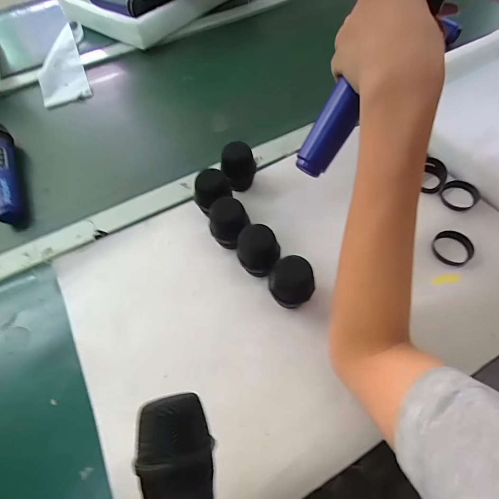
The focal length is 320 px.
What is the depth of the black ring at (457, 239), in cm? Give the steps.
Edges: (431, 248), (474, 248)
Physical size: about 5.1 cm
Size in pixels = 474 - 431 = 43 px
Distance from the camera = focal length * physical size / size in pixels = 320 * 5.1 / 43 = 38.0 cm
